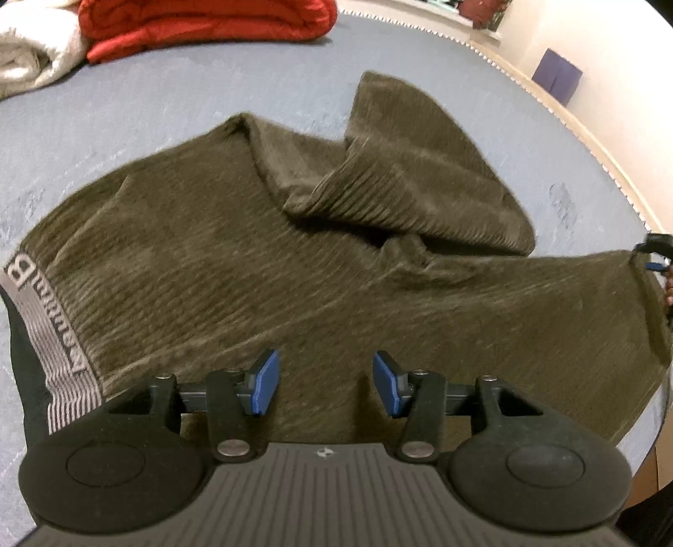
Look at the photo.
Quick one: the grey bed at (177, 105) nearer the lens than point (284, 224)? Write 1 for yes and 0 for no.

0

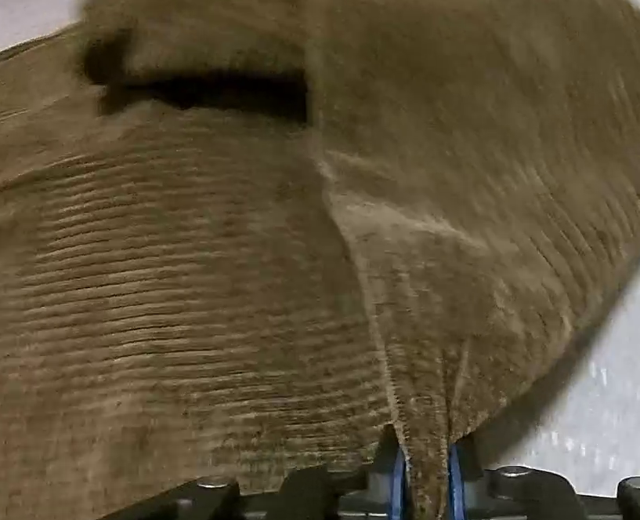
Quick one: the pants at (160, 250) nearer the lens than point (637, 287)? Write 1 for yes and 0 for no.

0

